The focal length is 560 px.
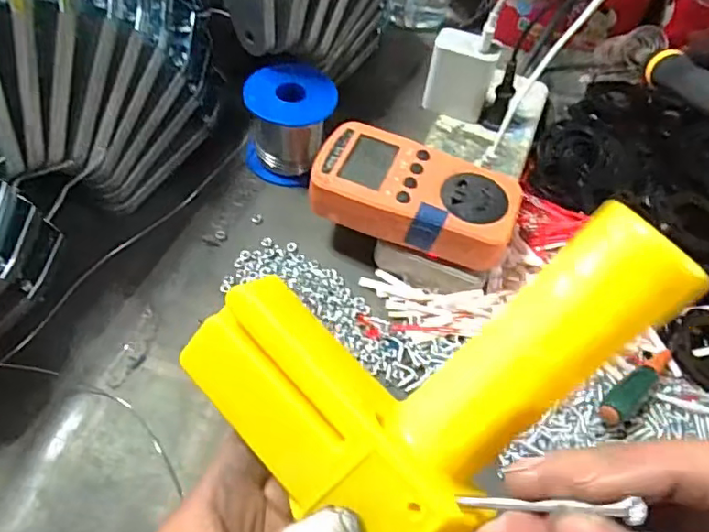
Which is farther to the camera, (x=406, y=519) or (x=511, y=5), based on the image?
(x=511, y=5)

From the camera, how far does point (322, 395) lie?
183 mm

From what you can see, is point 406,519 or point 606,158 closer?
point 406,519

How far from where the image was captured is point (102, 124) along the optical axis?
0.344 m

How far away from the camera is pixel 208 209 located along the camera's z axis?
1.352 ft

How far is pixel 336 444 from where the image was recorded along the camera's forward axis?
0.183 m

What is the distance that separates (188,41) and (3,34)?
15.4 centimetres

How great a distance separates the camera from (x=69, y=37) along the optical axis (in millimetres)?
294

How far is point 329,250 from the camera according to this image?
399 mm

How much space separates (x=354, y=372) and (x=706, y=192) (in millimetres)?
382

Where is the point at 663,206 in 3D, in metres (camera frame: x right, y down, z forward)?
(0.232, -0.045, 0.428)

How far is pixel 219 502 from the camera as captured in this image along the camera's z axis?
20.0 cm

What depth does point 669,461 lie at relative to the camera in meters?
0.138

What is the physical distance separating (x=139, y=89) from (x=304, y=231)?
5.74 inches

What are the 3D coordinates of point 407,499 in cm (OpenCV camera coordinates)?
(1.6, 7.3, 17.6)

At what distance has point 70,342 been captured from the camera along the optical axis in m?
0.336

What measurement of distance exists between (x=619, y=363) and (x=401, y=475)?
0.766 feet

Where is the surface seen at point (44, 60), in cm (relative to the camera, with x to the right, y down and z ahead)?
(-16.5, -10.9, 28.9)

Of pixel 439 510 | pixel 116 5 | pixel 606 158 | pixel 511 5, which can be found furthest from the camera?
pixel 511 5

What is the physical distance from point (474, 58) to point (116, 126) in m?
0.263

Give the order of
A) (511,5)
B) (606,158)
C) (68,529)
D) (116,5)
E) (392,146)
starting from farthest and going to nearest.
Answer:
(511,5) > (606,158) > (392,146) > (116,5) > (68,529)

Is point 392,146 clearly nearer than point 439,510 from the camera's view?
No

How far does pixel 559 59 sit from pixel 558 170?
0.183m
